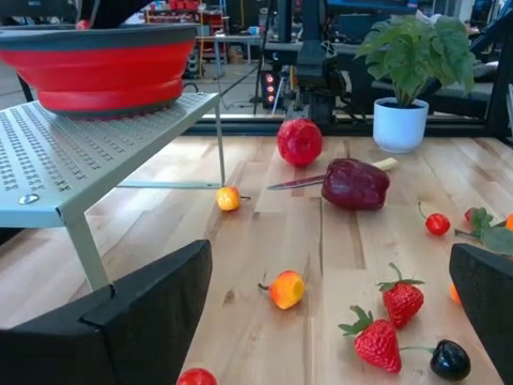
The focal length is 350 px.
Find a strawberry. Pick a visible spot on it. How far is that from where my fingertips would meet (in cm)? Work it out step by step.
Where the fingertips would meet: pixel (333, 256), depth ≈ 11.0 cm
Strawberry: pixel (377, 351), depth ≈ 23.6 cm
Forward = object depth − fingertip depth = 23.6 − 11.0 = 12.6 cm
Right of the fingertips ≈ 4.2 cm
Down from the fingertips ≈ 8.8 cm
Distance = √(forward² + right² + down²) = √(12.6² + 4.2² + 8.8²) = 15.9 cm
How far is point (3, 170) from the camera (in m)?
0.230
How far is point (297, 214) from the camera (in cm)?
44.6
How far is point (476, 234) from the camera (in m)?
0.405
